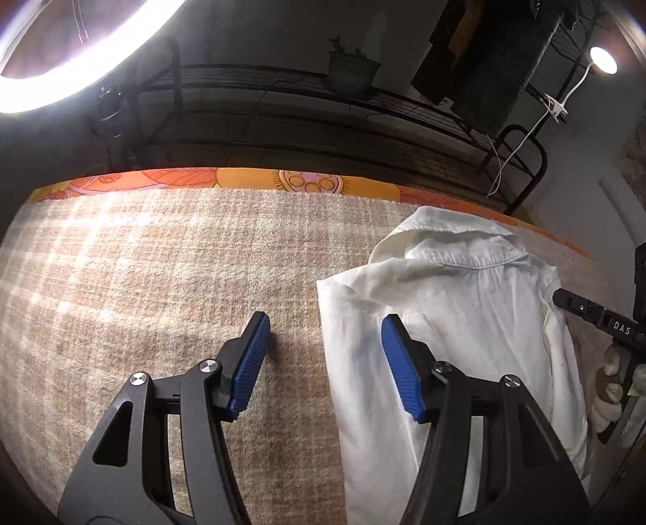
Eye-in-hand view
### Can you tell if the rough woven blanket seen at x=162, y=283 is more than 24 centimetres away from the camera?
No

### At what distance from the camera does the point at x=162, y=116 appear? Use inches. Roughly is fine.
It's 30 inches away.

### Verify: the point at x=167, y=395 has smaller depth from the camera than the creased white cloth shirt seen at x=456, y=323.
Yes

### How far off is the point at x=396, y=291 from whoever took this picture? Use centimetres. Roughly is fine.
Maybe 14 centimetres.

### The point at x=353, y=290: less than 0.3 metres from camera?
Yes

